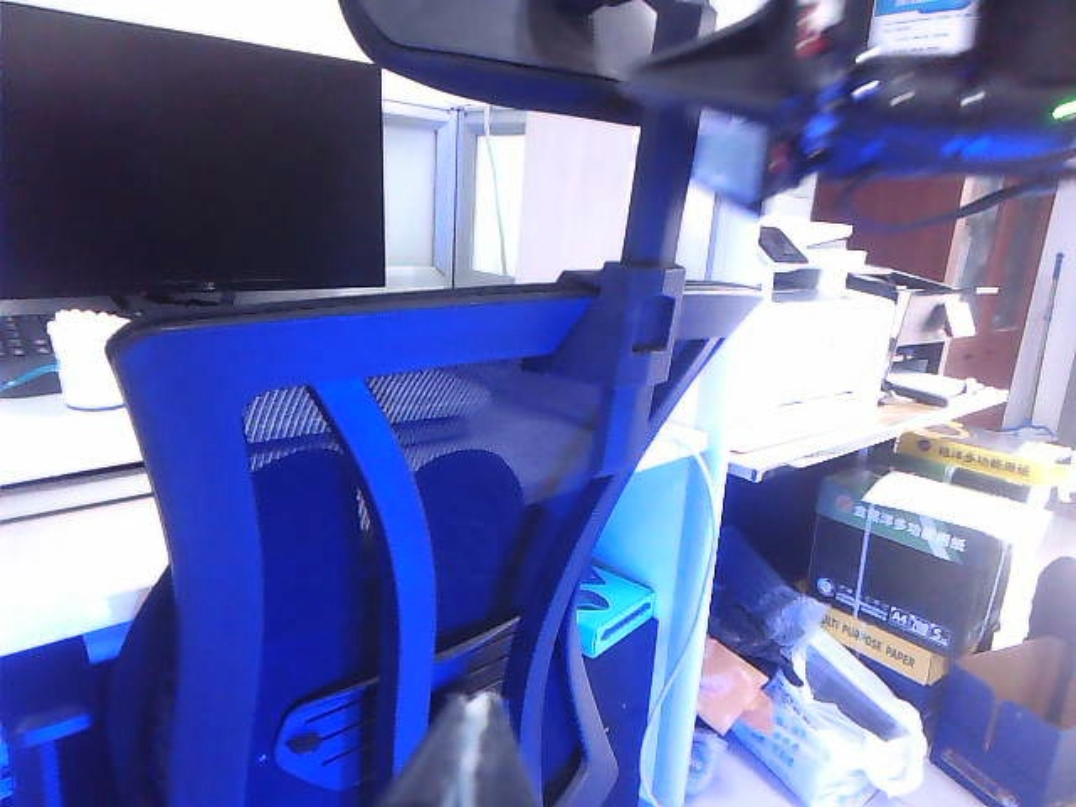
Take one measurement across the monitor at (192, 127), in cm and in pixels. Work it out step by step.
Real size ≈ 33.2 cm
Endpoints: (192, 34), (192, 290)
Size in the image = 290 − 34 = 256 px
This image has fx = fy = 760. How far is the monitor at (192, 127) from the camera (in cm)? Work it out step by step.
Depth = focal length × real size / size in the image = 760 × 33.2 / 256 = 98.6 cm
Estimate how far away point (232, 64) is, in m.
1.03
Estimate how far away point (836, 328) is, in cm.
129.7
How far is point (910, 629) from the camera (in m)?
1.53
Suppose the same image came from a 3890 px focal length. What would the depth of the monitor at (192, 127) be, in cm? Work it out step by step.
Depth = focal length × real size / size in the image = 3890 × 33.2 / 256 = 504.5 cm
